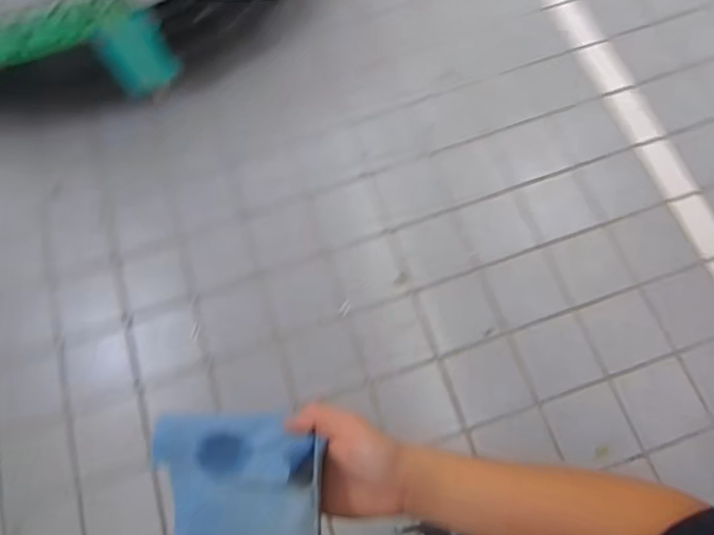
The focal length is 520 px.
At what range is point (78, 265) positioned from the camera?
165.4cm

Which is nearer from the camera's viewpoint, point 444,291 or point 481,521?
point 481,521

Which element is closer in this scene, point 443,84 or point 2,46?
point 2,46

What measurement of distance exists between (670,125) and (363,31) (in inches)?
43.16

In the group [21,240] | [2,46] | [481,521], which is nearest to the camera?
[481,521]

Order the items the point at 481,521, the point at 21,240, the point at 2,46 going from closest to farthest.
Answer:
the point at 481,521, the point at 2,46, the point at 21,240

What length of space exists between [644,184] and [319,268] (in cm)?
107.5

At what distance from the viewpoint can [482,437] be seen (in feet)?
4.595

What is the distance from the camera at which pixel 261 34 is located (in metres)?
1.753

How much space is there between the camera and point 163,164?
1.729 m

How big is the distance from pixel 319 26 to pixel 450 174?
2.255 feet

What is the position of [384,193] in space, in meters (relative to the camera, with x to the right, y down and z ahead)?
(0.091, -0.242, 1.693)

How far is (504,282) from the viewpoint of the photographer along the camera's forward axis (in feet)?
5.086

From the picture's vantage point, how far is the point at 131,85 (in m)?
1.639

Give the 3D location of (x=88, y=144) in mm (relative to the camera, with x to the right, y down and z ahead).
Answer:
(-901, -413, 1797)

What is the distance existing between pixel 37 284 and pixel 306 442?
153.9cm

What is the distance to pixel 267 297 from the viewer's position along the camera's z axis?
5.206ft

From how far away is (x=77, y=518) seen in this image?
1.380 m

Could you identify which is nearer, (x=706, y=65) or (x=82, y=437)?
(x=82, y=437)

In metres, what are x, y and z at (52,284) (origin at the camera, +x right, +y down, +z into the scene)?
(-0.930, 0.052, 1.641)

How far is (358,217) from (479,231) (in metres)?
0.388

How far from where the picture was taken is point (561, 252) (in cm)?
156.9

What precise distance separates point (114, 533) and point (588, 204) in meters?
1.657
